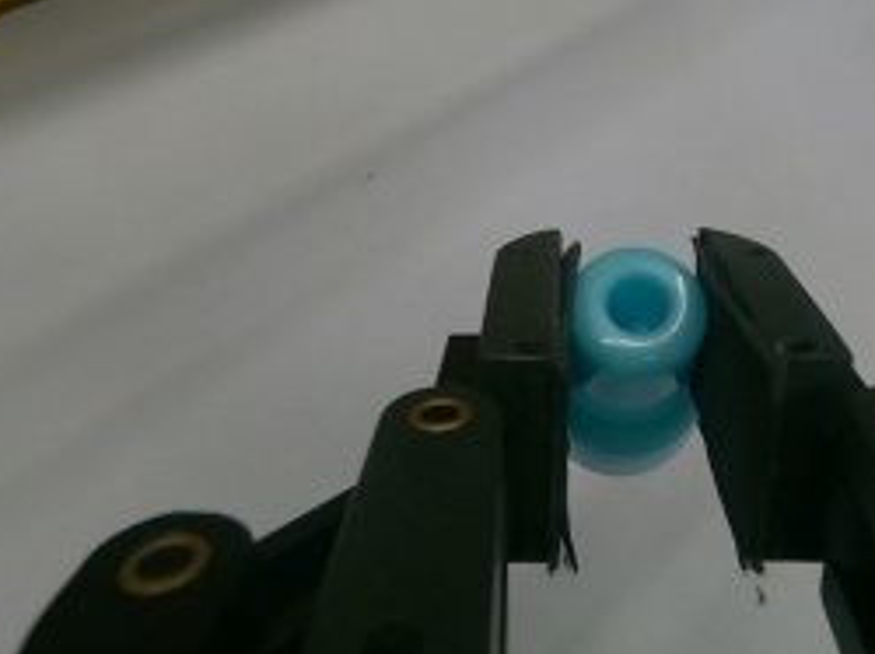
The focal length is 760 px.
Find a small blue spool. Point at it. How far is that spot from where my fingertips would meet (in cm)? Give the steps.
Where the fingertips would meet: at (618, 295), depth ≈ 11.2 cm
Small blue spool: at (638, 316), depth ≈ 9.8 cm
Forward = object depth − fingertip depth = 9.8 − 11.2 = -1.4 cm
Right of the fingertips ≈ 0.1 cm
Down from the fingertips ≈ 0.2 cm
Total distance = √(forward² + right² + down²) = √((-1.4)² + 0.1² + 0.2²) = 1.4 cm
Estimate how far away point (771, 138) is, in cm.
24.2
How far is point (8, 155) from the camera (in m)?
0.194
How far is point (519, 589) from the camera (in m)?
0.154
